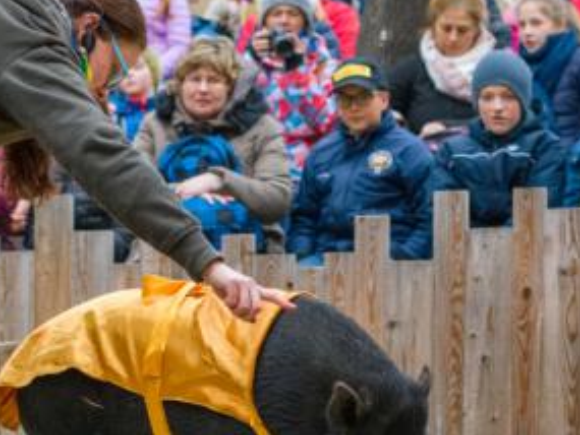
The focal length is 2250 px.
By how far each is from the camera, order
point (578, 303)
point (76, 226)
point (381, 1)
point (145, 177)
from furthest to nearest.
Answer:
point (381, 1) > point (76, 226) > point (578, 303) > point (145, 177)

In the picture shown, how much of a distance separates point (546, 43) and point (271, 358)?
5195 millimetres

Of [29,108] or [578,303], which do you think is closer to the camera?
[29,108]

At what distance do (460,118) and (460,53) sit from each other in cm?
34

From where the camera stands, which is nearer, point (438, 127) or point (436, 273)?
point (436, 273)

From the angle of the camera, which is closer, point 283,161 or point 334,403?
point 334,403

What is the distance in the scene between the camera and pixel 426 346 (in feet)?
30.8

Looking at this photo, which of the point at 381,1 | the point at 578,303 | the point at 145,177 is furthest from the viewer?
the point at 381,1

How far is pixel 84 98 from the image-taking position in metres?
5.97

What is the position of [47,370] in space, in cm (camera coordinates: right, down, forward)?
(-75, 47, 692)

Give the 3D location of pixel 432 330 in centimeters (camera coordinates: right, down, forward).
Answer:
(60, 47, 938)

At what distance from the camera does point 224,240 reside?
974 cm

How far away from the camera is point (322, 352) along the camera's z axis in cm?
666

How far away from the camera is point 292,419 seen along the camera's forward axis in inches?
260

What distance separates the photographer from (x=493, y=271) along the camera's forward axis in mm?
9299

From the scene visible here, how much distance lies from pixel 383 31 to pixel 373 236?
4542mm

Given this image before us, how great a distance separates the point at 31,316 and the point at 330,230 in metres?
1.41

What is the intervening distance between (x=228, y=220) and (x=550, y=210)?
1.59 meters

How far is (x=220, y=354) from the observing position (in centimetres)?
664

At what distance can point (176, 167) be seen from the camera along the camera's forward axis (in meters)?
10.4

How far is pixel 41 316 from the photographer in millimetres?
9964

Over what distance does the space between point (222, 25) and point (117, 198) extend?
8546 millimetres
